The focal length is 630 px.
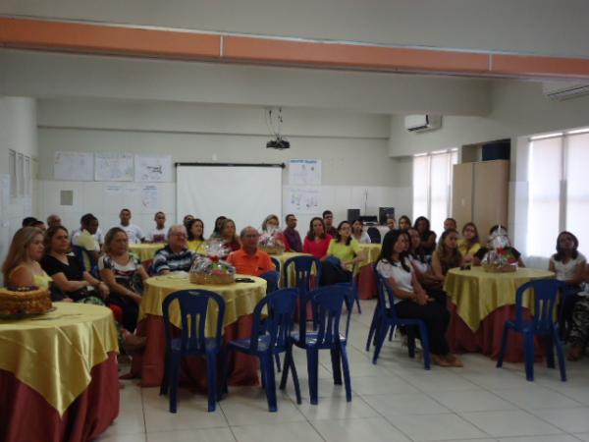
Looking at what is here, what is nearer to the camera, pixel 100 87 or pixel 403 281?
pixel 403 281

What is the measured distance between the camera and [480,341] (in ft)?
19.5

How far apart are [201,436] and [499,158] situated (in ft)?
22.7

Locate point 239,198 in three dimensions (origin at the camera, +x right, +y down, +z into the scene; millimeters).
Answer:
(-1064, -424, 12102)

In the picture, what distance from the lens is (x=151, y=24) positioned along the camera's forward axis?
15.1ft

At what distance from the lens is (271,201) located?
12.2 m

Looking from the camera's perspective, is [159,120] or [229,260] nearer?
[229,260]

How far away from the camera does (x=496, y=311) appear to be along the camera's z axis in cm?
572

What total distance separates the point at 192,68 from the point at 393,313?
15.8ft

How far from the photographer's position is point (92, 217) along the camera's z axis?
8578 millimetres

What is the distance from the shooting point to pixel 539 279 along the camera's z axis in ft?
17.4

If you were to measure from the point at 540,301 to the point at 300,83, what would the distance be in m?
4.99

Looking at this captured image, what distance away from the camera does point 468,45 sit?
16.9 feet

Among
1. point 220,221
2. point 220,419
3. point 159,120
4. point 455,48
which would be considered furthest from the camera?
point 159,120

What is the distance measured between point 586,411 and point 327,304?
1.93m

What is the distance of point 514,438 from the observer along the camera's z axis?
383 centimetres

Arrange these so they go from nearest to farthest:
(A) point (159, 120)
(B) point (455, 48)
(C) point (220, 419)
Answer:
(C) point (220, 419)
(B) point (455, 48)
(A) point (159, 120)

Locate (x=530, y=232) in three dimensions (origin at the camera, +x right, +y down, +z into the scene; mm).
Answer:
(3394, 162, 9070)

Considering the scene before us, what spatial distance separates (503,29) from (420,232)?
12.9ft

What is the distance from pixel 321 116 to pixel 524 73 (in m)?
7.34

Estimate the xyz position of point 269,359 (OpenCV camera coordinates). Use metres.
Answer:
(-0.17, 0.94, 4.32)

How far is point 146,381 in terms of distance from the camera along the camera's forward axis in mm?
4750

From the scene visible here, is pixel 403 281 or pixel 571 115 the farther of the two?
pixel 571 115
